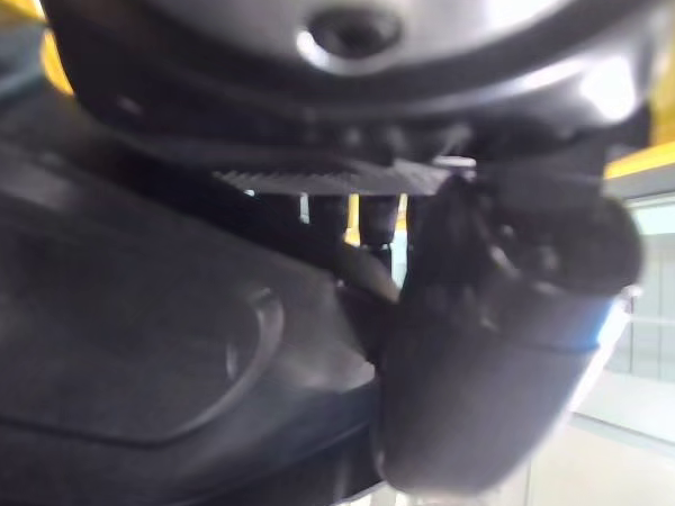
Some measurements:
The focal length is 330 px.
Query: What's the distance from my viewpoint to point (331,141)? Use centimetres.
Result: 5.4 centimetres.
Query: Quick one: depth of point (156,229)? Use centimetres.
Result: 7.8 centimetres.
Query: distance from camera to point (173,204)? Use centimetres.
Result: 7.9 centimetres.
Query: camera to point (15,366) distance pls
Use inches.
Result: 3.5 inches.
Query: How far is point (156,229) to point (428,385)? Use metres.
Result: 0.067 metres.
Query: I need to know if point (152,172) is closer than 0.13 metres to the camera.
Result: Yes.
